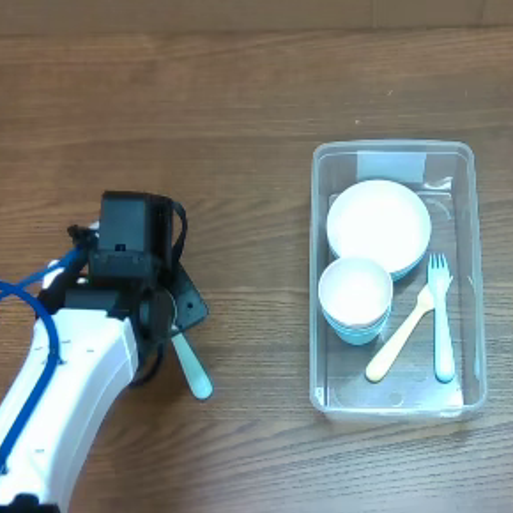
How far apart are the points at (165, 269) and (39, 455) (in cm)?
33.6
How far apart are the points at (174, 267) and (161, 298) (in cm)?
14.9
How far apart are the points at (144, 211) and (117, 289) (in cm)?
8.6
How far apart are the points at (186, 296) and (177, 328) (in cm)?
3.2
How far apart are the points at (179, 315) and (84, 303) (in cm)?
20.1
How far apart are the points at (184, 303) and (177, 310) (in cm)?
1.0
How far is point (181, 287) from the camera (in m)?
0.78
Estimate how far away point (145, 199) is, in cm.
65.5
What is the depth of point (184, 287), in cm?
77.8
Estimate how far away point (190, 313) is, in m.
0.78
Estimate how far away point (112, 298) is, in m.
0.58
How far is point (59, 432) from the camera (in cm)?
48.2
